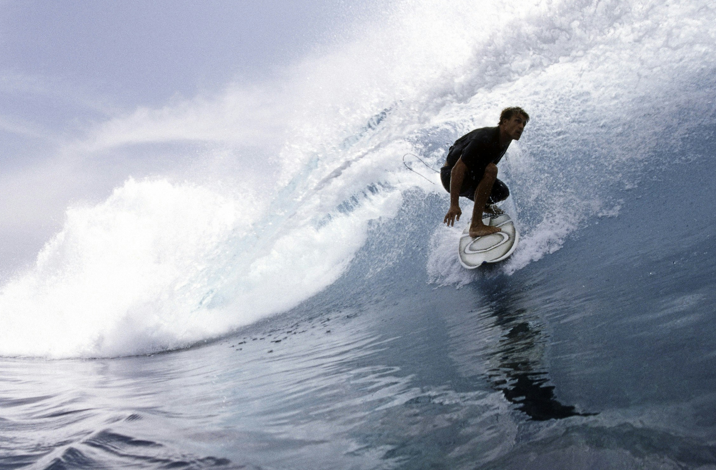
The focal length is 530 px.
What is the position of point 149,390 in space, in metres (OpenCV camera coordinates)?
(-2.04, 1.52, 4.95)

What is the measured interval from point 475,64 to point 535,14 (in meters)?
1.47

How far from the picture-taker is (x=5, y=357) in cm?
824

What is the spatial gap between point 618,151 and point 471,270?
2940 mm

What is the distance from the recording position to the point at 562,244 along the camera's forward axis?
22.9 ft

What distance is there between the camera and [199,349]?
8.30 m

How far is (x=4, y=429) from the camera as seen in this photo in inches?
124

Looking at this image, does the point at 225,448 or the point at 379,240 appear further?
the point at 379,240

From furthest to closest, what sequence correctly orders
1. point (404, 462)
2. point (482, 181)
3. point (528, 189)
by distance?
point (528, 189), point (482, 181), point (404, 462)

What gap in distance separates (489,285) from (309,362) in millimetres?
2738

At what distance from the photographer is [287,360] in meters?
5.48

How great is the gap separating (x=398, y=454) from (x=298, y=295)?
7.88m

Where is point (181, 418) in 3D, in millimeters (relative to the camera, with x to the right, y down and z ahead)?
(-1198, 1245, 3426)

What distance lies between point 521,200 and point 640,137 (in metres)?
1.87

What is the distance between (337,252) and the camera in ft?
34.2

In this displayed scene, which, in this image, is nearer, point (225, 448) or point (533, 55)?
point (225, 448)

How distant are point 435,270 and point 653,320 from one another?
4.77 metres

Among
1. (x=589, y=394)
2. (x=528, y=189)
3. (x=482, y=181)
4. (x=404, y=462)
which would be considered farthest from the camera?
(x=528, y=189)

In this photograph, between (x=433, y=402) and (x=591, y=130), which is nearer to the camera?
(x=433, y=402)

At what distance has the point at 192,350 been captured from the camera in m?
8.38

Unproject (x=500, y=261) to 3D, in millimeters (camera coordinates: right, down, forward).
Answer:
(1911, 373, 7205)

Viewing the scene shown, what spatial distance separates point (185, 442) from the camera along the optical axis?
2720 millimetres

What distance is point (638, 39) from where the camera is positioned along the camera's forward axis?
392 inches
